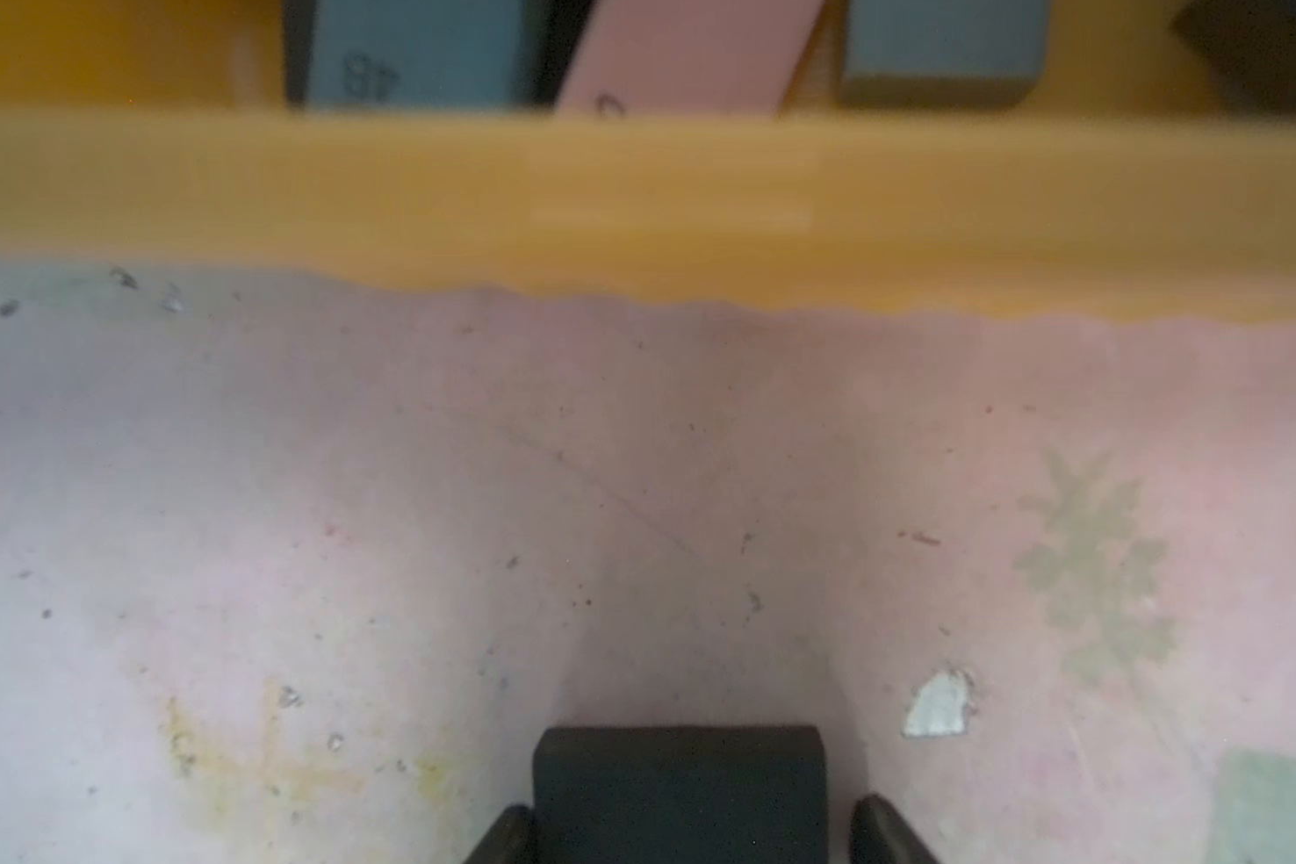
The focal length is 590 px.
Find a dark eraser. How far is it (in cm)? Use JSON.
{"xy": [680, 815], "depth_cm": 8.6}
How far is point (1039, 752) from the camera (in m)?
0.092
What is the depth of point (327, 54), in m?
0.069
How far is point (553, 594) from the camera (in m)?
0.094
